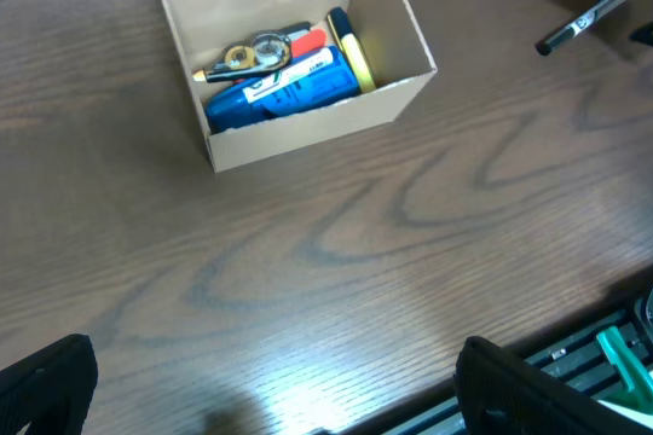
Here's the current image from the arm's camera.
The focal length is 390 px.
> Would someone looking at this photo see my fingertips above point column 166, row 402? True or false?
True
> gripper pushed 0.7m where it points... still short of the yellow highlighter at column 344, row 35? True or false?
False
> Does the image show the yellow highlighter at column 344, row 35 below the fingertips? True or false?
False
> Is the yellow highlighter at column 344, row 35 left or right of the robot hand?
Right
